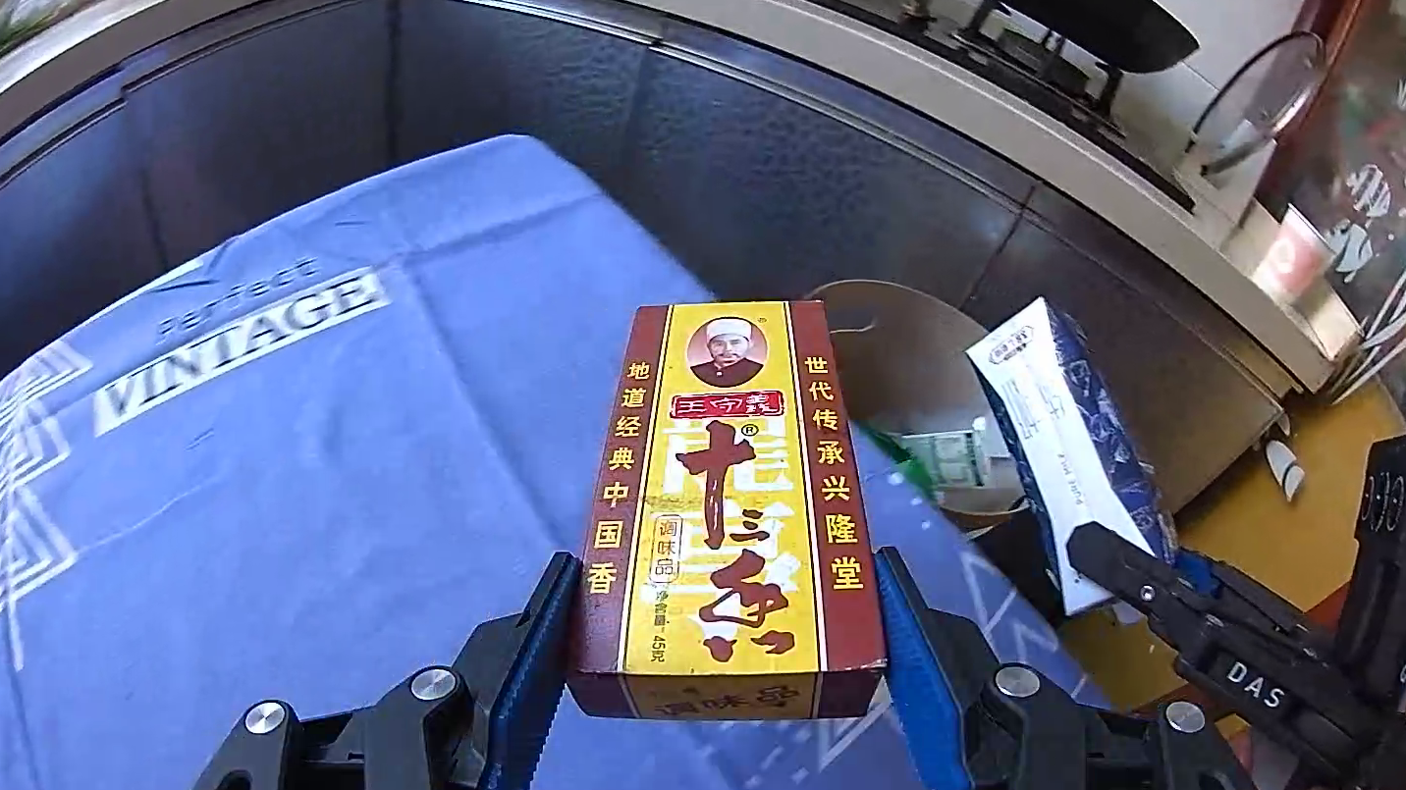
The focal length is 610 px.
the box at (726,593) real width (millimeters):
52
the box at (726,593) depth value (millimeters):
102
